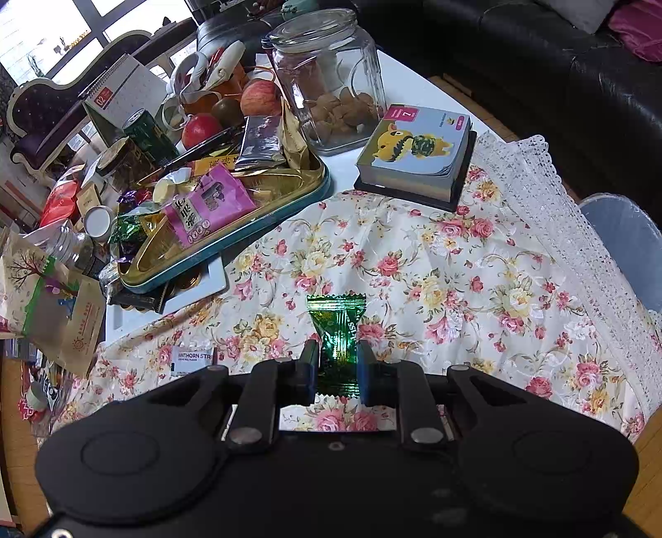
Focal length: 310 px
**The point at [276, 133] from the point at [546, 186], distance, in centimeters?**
About 35.8cm

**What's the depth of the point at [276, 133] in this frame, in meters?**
About 0.396m

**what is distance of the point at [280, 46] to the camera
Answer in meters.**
About 0.292m

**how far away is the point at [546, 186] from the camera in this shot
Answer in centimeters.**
About 29.1cm

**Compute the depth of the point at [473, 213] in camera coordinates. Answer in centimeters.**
About 31.0cm

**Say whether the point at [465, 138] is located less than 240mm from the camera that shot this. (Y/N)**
N

